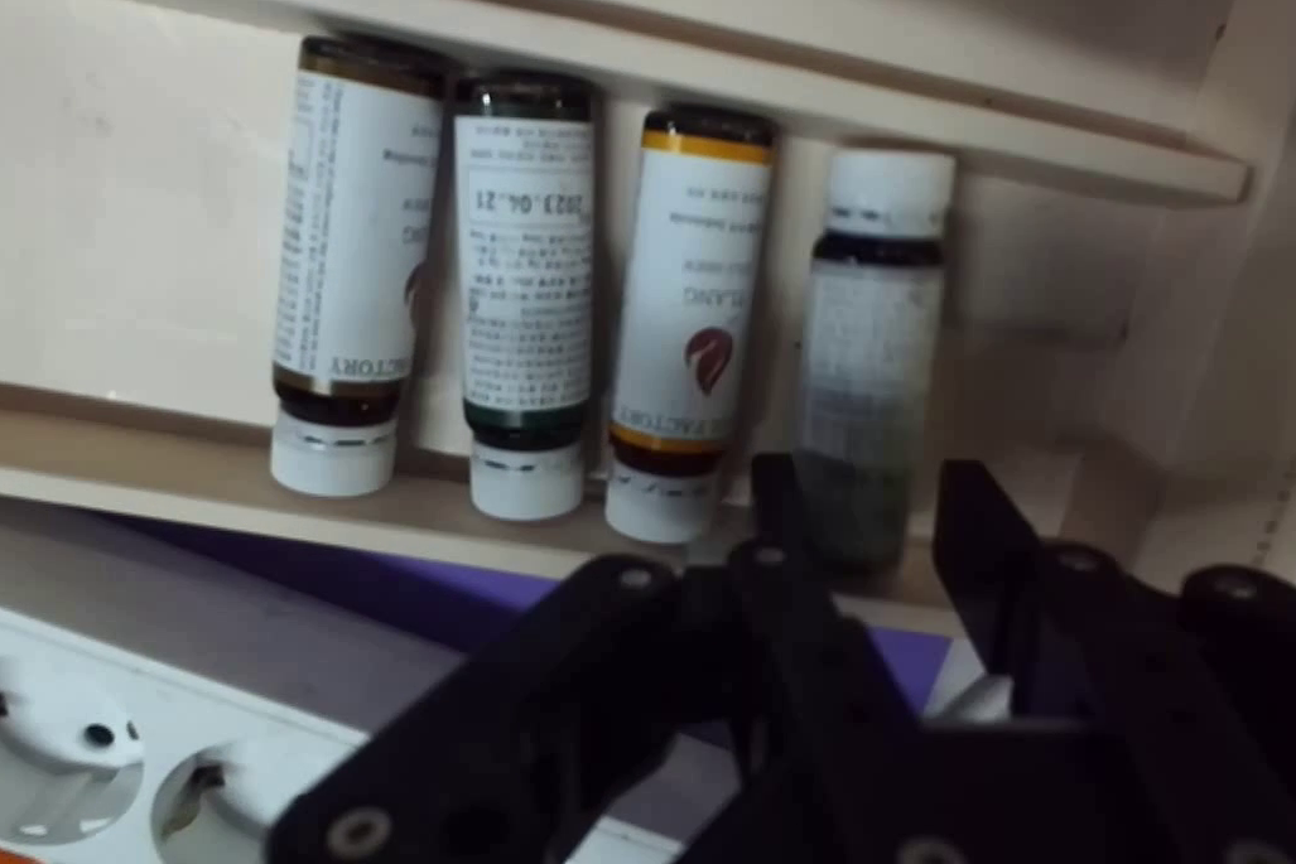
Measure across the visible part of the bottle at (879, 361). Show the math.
Real size ≈ 2.4 cm
Opposite edges: (800, 352), (933, 368)
Size in the image = sqrt((933 - 800)^2 + (368 - 352)^2) = 134 px
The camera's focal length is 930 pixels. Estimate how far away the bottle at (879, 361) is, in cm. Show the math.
Distance = focal length * real size / size in the image = 930 * 2.4 / 134 = 16.7 cm
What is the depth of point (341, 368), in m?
0.162
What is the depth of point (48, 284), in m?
0.174
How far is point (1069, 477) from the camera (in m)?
0.202
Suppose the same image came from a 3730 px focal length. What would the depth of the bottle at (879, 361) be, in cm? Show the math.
Distance = focal length * real size / size in the image = 3730 * 2.4 / 134 = 66.8 cm
